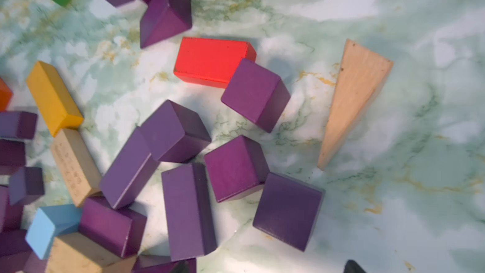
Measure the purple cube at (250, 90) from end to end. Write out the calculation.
Real span ≈ 3.8 cm
Edge pixels: (230, 80), (283, 109)
Apparent span = √((283 - 230)² + (109 - 80)²) = 60 px
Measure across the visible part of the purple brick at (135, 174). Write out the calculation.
Real span ≈ 3.2 cm
Edge pixels: (114, 160), (147, 182)
Apparent span = √((147 - 114)² + (182 - 160)²) = 40 px
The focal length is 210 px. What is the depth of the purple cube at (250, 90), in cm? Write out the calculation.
Distance = focal length · real span / apparent span = 210 · 3.8 / 60 = 13.3 cm
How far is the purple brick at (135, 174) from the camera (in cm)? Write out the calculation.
Distance = focal length · real span / apparent span = 210 · 3.2 / 40 = 16.8 cm
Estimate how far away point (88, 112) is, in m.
0.210
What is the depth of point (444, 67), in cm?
11.9
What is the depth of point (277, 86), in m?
0.121
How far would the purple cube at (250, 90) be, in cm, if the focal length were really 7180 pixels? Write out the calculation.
Distance = focal length · real span / apparent span = 7180 · 3.8 / 60 = 454.7 cm
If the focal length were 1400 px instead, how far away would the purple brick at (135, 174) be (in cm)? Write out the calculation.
Distance = focal length · real span / apparent span = 1400 · 3.2 / 40 = 112.0 cm
